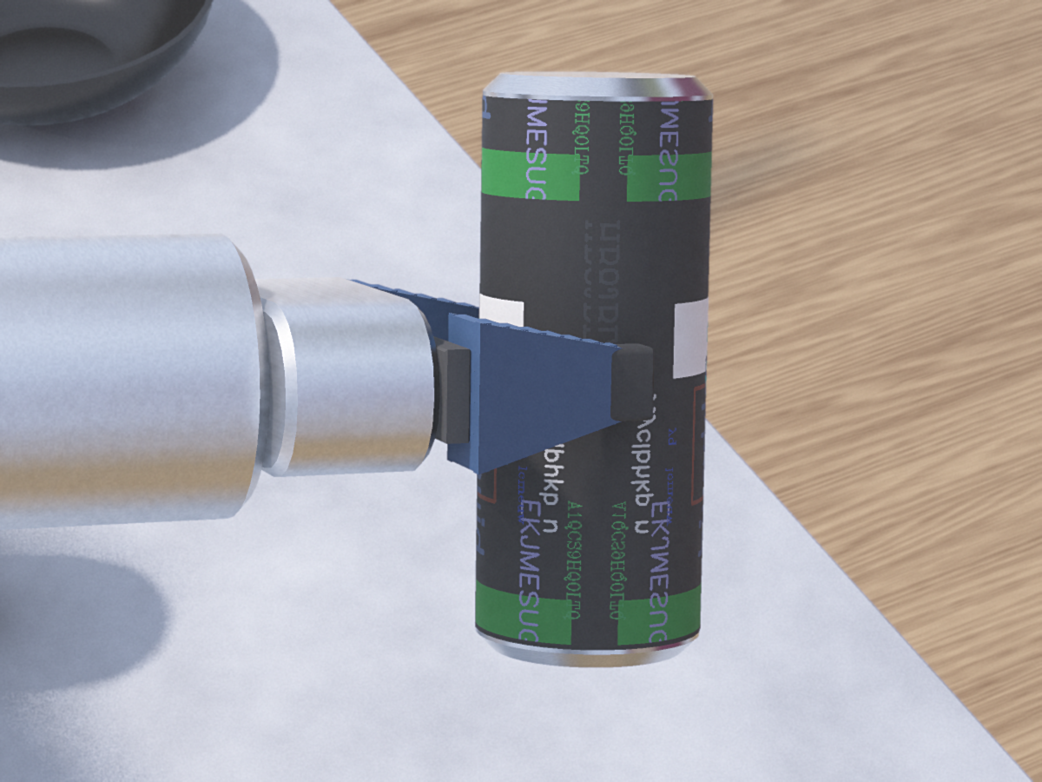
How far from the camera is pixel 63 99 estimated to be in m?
1.24

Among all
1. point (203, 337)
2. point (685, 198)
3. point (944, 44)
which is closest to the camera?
point (203, 337)

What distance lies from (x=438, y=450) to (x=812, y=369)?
1336mm

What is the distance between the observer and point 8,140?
4.209 feet

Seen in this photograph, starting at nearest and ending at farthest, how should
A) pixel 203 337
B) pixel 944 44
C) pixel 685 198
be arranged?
pixel 203 337, pixel 685 198, pixel 944 44

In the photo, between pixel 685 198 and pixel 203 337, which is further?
pixel 685 198

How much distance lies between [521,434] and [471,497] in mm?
473

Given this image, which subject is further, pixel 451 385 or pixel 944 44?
pixel 944 44

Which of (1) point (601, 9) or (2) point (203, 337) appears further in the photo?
(1) point (601, 9)

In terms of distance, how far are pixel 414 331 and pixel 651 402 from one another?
0.192 feet

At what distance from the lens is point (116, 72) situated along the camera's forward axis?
124.2cm

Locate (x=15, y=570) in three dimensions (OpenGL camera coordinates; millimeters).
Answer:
(-183, -65, -1078)

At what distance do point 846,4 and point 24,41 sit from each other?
163.5cm

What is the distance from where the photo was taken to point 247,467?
0.64 metres

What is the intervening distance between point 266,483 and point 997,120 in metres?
1.71

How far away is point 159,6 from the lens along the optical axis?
1335 mm

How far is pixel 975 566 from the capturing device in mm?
2264

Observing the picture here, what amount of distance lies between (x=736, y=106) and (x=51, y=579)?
5.663 feet

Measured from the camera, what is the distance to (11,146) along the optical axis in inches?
50.37

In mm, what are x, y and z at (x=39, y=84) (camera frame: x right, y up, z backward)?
(-199, 127, -1233)

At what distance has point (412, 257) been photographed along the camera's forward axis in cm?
122.5

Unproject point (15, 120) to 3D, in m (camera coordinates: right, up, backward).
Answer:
(-0.213, 0.114, -1.257)

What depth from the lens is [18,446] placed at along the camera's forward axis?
618 mm
